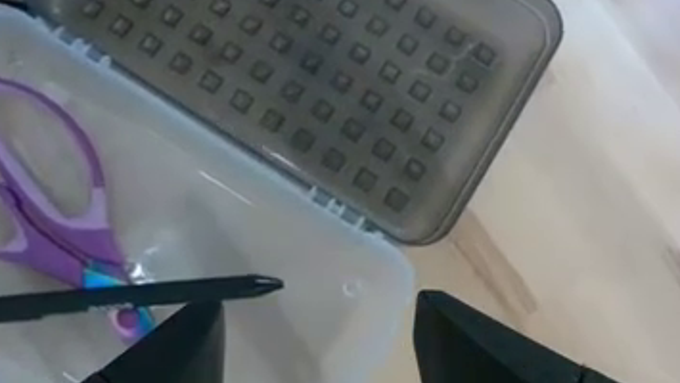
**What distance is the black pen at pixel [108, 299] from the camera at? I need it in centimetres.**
26.0cm.

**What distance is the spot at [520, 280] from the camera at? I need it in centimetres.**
29.8cm.

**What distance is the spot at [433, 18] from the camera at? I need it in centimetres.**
31.1cm.

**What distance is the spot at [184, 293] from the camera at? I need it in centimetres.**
26.8cm.

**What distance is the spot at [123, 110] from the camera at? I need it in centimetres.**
28.1cm.

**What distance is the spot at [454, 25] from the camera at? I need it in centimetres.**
31.2cm.

